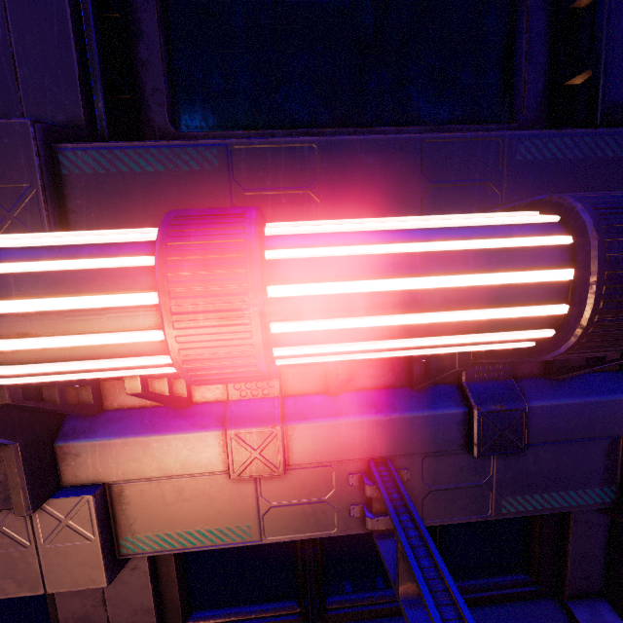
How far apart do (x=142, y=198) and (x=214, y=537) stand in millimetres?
2574

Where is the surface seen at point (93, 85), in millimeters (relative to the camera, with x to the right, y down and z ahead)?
(-1453, -1511, 2080)

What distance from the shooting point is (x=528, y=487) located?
2.56 metres

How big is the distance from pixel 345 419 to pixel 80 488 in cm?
199

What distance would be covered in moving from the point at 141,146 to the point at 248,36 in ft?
4.87

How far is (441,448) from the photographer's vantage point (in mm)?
2447

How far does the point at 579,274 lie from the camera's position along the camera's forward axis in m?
1.42

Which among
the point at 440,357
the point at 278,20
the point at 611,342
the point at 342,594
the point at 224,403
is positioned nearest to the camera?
the point at 611,342

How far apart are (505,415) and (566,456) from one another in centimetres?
77

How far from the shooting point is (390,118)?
9.11ft

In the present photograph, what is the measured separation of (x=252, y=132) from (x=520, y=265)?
87.1 inches

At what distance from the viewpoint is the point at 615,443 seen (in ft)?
8.42

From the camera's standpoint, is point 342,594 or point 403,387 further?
point 342,594

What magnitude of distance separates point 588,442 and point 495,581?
213 cm

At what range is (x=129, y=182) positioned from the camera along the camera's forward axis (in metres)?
2.05

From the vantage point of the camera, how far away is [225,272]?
125cm

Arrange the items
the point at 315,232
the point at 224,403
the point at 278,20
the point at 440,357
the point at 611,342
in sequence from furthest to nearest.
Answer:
the point at 278,20 → the point at 224,403 → the point at 440,357 → the point at 611,342 → the point at 315,232

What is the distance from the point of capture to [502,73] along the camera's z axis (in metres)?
2.79

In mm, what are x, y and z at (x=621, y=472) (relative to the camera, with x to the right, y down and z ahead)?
(2595, 1349, 2607)

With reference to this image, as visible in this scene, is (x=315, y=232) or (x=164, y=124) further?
(x=164, y=124)

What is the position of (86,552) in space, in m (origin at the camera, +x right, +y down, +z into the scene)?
(-1.62, 1.73, 2.23)

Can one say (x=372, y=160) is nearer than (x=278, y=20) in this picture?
Yes

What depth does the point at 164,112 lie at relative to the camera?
2486mm
